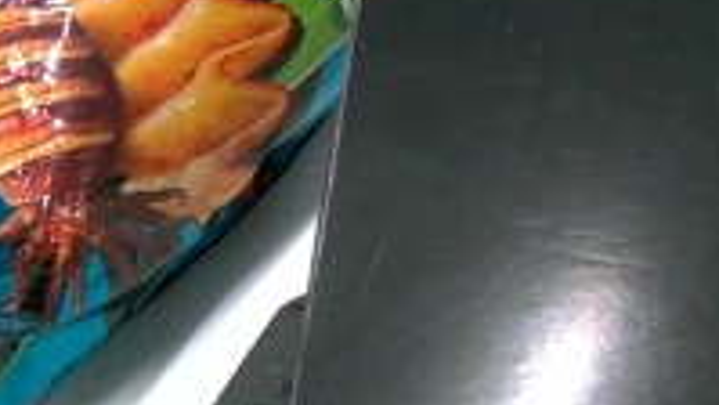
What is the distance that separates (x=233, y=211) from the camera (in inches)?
8.24

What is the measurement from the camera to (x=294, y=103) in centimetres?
20.2

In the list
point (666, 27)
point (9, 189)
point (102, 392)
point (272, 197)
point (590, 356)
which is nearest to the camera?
point (590, 356)

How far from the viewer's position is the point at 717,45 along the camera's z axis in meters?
0.096

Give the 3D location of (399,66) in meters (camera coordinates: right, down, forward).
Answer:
(0.005, -0.017, 0.100)

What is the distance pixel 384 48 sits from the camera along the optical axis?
10.3cm

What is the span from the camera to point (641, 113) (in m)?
0.090

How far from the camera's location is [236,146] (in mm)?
190

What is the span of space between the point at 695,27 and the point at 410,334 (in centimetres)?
5.7

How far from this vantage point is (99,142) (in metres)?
0.168

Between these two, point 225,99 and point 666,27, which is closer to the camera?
point 666,27

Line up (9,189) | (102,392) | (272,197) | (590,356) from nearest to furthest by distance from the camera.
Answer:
1. (590,356)
2. (9,189)
3. (102,392)
4. (272,197)

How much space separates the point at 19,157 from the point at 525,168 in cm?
11.2

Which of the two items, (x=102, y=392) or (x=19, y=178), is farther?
(x=102, y=392)

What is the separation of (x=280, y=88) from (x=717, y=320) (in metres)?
0.141

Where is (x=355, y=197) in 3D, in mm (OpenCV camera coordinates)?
(0, 0, 88)

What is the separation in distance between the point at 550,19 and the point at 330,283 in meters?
0.047

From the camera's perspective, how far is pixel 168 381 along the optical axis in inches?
7.79

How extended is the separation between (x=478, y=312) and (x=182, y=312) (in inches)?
5.74

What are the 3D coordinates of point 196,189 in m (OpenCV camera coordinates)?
(-0.036, -0.002, 0.187)

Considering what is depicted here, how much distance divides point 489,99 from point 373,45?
0.058ft

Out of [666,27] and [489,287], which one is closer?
[489,287]

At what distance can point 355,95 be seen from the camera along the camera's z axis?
9.8 cm
